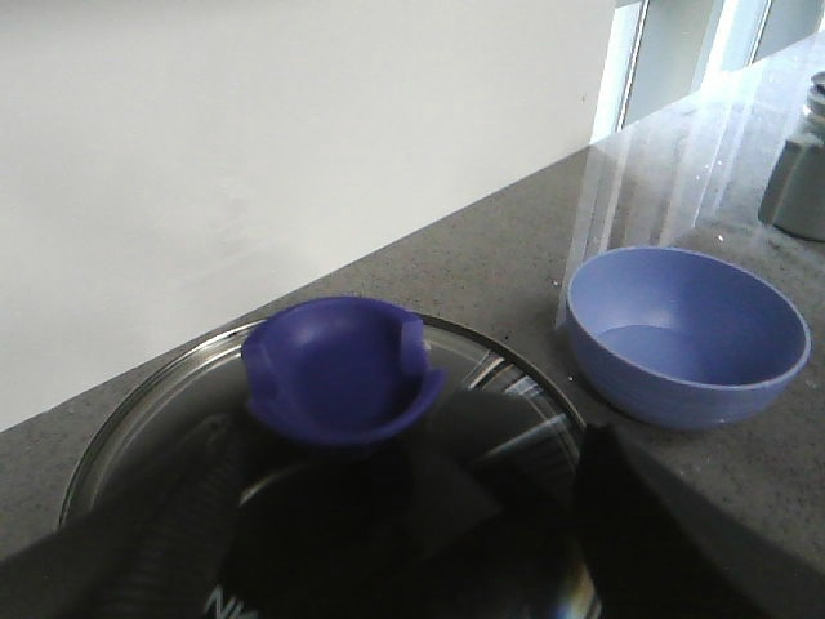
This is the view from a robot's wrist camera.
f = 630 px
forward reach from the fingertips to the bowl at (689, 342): 0.326 m
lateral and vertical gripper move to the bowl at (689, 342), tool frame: 0.208 m right, then 0.133 m down
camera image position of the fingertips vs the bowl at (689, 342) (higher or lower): lower
